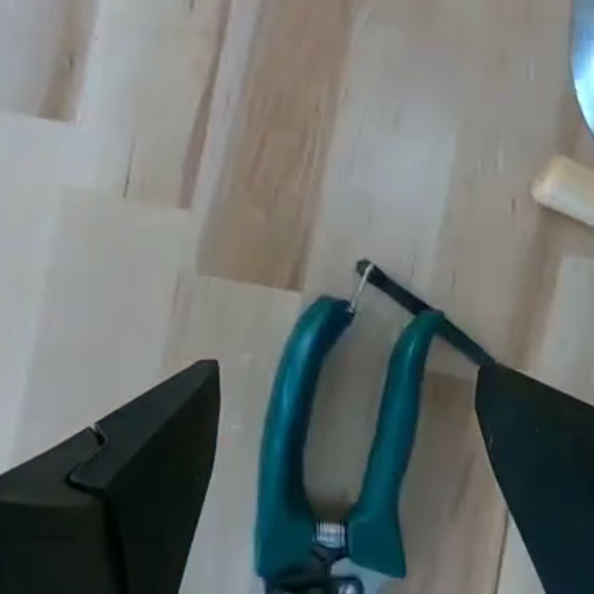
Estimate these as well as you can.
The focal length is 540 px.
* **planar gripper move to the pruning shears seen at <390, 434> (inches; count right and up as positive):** 0.7, -1.8
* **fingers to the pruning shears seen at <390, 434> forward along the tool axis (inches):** 2.1
